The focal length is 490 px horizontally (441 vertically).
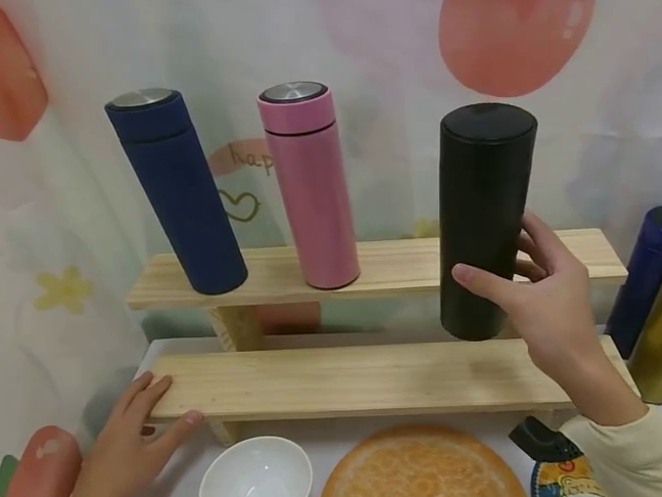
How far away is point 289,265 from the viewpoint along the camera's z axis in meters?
0.583

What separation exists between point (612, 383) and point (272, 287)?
35.8cm

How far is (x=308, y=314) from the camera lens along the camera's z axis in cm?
72.6

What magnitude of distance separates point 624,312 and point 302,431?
1.381ft

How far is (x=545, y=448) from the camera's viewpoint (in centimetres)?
34.0

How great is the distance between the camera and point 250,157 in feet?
1.909

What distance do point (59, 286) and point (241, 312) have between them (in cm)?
21.1

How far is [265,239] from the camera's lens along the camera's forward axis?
662 mm

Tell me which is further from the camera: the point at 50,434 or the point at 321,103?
the point at 50,434

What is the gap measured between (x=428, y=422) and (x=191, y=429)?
26.8 cm

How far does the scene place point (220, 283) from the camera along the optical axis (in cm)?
56.0

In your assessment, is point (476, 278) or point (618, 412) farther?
point (476, 278)

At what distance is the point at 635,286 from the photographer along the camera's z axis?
535 millimetres

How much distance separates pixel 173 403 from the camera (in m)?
0.562

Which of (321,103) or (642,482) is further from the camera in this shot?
(321,103)

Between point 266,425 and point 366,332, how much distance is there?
223mm

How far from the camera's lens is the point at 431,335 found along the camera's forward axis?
705 mm

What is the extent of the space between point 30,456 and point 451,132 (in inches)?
21.39

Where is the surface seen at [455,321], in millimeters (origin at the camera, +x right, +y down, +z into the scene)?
(118, 76, 452)

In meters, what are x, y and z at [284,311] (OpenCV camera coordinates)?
(-0.068, 0.104, 0.731)

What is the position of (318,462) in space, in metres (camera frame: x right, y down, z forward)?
(-0.015, 0.269, 0.540)

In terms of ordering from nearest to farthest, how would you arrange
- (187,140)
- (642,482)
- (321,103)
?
(642,482)
(321,103)
(187,140)

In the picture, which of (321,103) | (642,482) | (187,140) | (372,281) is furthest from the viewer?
(372,281)
